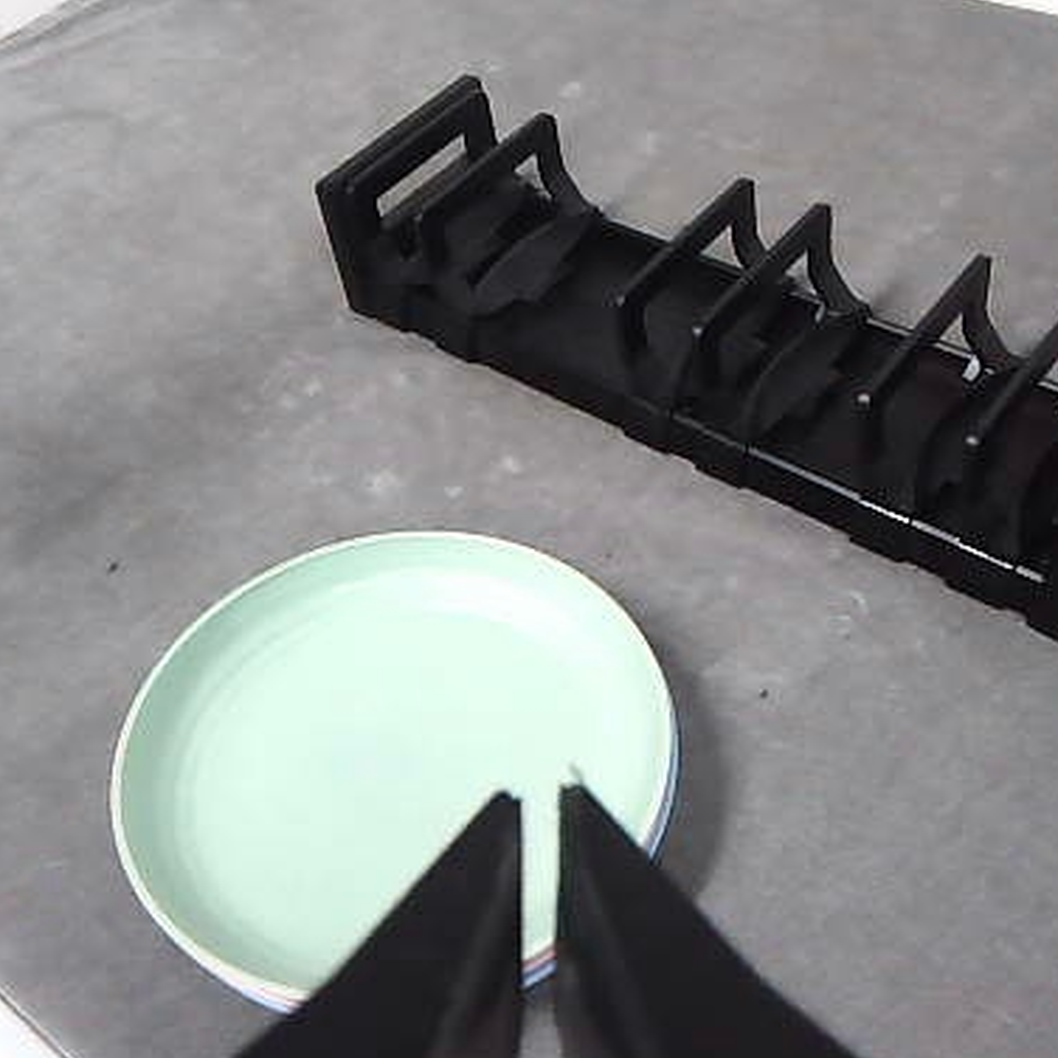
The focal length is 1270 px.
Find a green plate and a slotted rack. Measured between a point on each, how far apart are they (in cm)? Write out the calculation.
Green plate: at (389, 679), depth ≈ 51.2 cm
Slotted rack: at (972, 468), depth ≈ 47.5 cm
Offset in the image plane ≈ 23.7 cm
Depth offset = 51.2 - 47.5 = 3.7 cm
Total distance = sqrt(offset in the image plane^2 + depth offset^2) = sqrt(23.7^2 + 3.7^2) = 24.0 cm
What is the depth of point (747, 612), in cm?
52.4
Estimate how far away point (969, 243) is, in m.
0.657
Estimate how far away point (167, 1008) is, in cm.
44.5
